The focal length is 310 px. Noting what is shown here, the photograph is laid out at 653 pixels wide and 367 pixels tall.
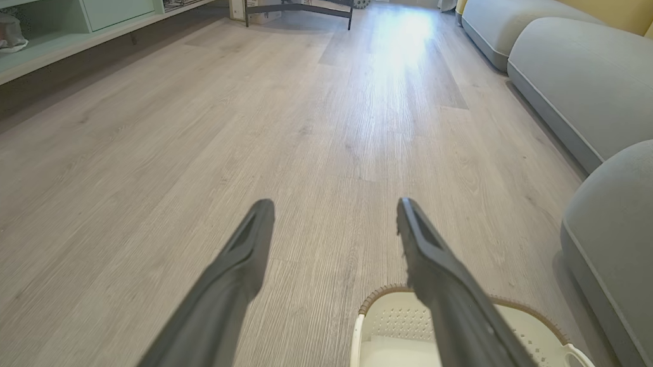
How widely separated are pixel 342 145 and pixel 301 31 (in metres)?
1.370

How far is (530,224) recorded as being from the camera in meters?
0.788

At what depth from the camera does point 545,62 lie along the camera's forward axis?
1204mm

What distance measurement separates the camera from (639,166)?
19.08 inches

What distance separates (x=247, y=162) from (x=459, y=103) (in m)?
0.981

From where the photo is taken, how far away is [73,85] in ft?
4.042

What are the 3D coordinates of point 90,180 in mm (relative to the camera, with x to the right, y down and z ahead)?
(-616, -10, 825)

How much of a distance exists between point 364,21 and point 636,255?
96.37 inches

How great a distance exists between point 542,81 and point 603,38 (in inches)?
9.78

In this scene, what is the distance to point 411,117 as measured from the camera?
121.5 cm

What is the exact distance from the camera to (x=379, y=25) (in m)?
2.366

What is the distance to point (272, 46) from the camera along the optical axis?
175.4 centimetres

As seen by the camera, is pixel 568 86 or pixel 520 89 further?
pixel 520 89

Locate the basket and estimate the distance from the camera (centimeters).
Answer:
(396, 319), 46.8 centimeters

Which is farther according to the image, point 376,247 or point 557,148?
point 557,148

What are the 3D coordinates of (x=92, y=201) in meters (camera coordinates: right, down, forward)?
(-0.568, 0.043, 0.767)

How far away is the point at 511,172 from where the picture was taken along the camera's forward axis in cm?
96.8

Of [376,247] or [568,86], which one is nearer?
[376,247]
